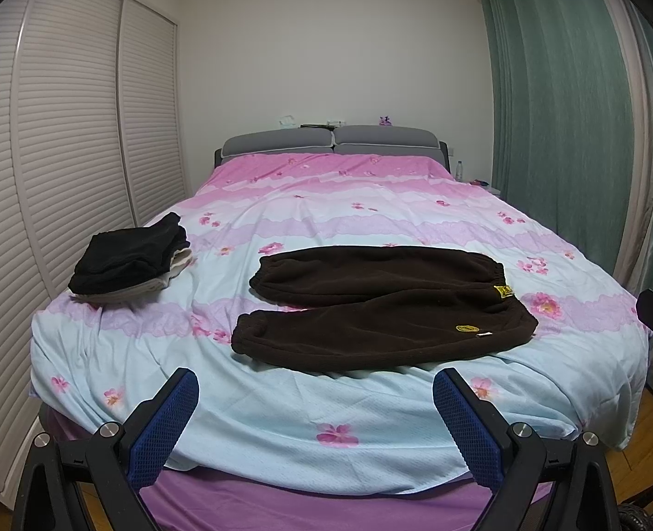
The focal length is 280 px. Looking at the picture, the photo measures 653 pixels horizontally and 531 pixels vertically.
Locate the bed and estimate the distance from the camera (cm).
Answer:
(273, 419), 29.4 cm

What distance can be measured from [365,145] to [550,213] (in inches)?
59.24

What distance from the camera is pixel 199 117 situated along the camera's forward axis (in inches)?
85.27

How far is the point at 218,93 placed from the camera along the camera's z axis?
2.090 m

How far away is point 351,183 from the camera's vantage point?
1.310m

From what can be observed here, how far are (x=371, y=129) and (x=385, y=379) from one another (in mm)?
2201

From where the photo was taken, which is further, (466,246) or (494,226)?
(494,226)

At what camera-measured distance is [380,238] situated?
0.733m

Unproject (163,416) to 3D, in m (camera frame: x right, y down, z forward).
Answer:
(-0.053, 0.048, 0.071)

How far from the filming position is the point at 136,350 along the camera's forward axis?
40.9cm

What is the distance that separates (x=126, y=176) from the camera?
1.482 meters

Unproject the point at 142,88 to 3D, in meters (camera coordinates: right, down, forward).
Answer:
(-1.332, -1.362, 1.468)

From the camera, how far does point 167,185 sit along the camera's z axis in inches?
80.85

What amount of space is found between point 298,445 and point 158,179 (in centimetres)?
227.4

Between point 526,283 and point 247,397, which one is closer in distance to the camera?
point 247,397

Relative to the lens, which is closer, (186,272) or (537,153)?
(186,272)

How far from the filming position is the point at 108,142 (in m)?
1.248

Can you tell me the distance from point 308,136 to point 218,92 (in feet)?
3.232
